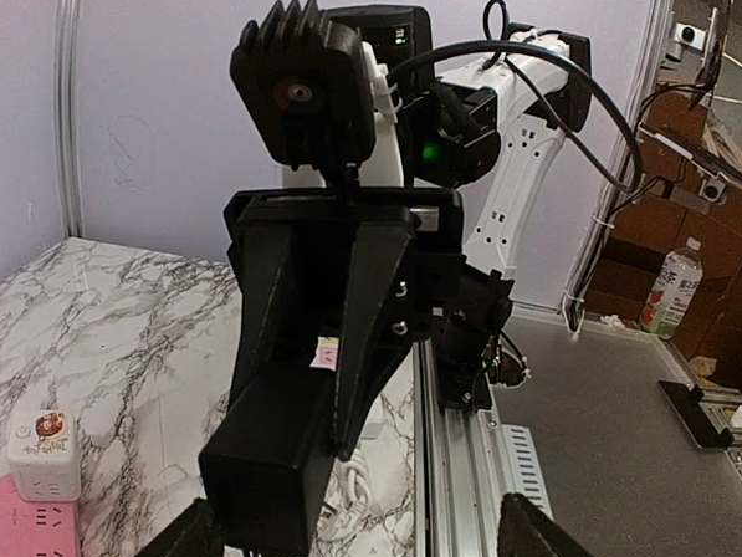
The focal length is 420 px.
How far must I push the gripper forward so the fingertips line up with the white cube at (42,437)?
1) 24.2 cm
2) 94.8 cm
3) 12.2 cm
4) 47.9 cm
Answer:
3
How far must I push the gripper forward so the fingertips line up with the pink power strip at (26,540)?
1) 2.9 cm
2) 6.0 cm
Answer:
2
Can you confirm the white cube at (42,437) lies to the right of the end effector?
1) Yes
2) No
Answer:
2
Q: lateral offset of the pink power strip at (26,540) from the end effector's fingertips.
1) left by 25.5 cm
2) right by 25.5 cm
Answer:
1
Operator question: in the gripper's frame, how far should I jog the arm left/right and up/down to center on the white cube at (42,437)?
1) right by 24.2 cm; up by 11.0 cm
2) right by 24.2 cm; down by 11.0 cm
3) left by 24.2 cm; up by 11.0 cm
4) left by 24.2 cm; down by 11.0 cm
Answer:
4
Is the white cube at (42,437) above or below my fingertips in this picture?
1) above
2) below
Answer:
1
